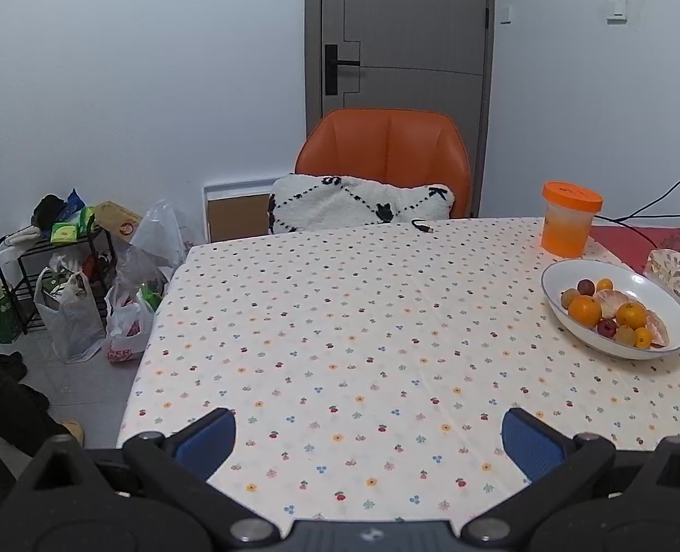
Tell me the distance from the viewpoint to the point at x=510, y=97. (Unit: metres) ~1.613 meters
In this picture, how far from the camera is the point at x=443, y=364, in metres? ~0.382 meters
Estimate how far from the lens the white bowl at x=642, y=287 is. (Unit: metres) ~0.445 meters
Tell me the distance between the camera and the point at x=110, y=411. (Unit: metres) ~1.305 meters
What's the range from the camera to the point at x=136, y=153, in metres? ~1.653 meters
